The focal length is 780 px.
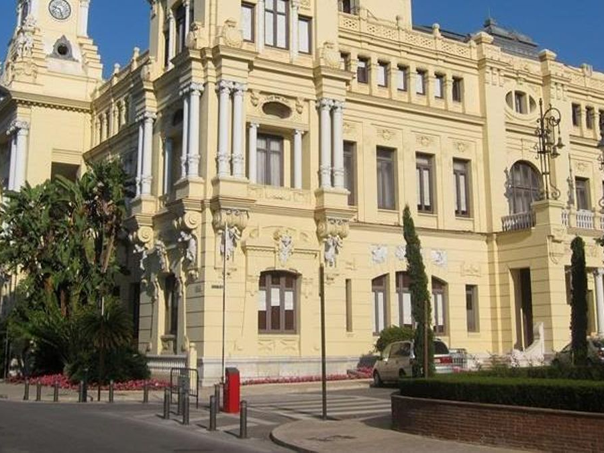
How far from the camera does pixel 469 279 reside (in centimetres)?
3974

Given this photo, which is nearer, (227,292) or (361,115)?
(227,292)

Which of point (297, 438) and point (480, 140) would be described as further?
point (480, 140)

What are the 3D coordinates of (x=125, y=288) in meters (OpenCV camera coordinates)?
(-8.99, 3.15, 39.98)

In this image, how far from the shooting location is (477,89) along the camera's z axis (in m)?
42.2

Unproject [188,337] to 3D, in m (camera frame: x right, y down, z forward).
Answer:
(-4.56, 4.46, 31.57)

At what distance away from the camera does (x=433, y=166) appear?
132ft

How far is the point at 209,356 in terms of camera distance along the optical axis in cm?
3046

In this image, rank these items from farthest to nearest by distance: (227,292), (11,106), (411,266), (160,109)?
1. (11,106)
2. (160,109)
3. (227,292)
4. (411,266)

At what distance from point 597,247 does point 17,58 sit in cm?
3629

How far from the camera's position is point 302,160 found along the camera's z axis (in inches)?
1385

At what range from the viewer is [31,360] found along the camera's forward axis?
3745 cm

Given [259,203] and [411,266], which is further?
[259,203]

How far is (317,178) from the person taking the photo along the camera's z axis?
3478 centimetres

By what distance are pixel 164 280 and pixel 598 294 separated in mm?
20999

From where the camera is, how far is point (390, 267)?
122 ft

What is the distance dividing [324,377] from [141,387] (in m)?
13.0

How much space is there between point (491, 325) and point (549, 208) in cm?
695

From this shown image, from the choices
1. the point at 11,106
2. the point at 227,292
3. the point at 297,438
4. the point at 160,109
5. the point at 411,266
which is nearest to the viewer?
the point at 297,438

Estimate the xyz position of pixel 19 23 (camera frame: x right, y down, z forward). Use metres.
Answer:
(-20.01, -14.37, 55.58)

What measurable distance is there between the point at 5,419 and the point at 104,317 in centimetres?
842

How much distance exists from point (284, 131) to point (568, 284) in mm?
15636

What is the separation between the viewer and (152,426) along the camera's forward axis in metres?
18.7
